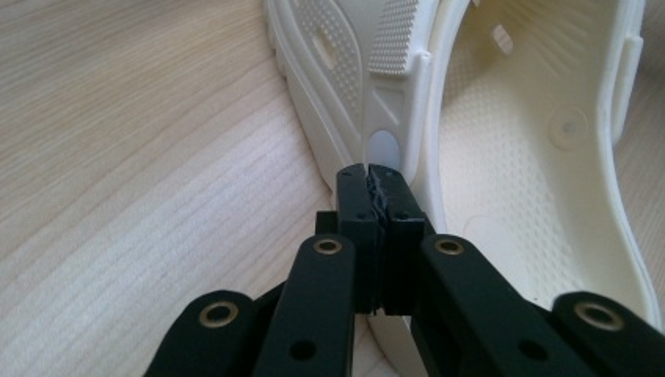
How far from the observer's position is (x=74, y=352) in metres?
0.115

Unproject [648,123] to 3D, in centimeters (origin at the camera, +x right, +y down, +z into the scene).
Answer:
(19.9, -4.1, 21.3)

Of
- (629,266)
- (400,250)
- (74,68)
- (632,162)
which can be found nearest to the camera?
(400,250)

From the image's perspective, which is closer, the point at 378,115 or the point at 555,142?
the point at 378,115

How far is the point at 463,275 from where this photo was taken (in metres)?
0.064

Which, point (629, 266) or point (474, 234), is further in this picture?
point (474, 234)

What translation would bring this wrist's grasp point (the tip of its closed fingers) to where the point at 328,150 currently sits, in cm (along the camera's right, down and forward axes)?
(-1.1, -1.7, 2.5)

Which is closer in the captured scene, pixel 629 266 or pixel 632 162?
pixel 629 266

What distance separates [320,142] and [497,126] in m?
0.094

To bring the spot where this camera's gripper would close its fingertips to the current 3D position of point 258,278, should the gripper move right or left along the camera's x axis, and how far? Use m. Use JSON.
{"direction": "left", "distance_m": 0.039}

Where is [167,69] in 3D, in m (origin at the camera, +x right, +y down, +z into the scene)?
(-0.076, -0.055, 0.156)

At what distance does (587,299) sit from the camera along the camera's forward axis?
2.39 inches

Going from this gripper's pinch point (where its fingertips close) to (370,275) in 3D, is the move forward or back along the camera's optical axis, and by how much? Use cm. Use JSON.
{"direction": "back", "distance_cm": 3.2}

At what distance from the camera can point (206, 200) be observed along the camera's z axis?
0.141 m

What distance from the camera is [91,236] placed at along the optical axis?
0.127 metres

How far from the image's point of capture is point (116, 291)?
123mm

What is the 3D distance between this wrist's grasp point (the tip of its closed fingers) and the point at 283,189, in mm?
49

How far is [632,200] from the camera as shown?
189 mm

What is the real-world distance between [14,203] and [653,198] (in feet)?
1.011

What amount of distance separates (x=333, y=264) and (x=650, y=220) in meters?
0.212

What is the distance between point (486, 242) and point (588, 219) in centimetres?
4.1

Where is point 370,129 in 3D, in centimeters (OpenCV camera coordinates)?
(1.2, -1.8, 10.6)

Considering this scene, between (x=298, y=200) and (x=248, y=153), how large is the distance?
31 mm

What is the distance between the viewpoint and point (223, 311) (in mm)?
61

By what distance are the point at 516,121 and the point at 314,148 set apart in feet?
0.331

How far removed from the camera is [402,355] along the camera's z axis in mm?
108

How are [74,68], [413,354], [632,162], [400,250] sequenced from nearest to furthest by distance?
[400,250]
[413,354]
[74,68]
[632,162]
